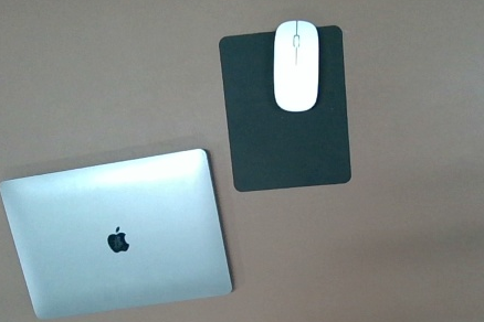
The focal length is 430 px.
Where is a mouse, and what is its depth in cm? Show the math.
Location: (295, 75)
Opposite edges: (294, 112), (297, 20)
Size in the image = sqrt((297 - 294)^2 + (112 - 20)^2) = 92 px
True size: about 11.3 cm
Distance = focal length * true size / size in the image = 430 * 11.3 / 92 = 52.8 cm
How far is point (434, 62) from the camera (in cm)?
56.9
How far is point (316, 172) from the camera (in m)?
0.599
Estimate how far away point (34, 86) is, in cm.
58.7
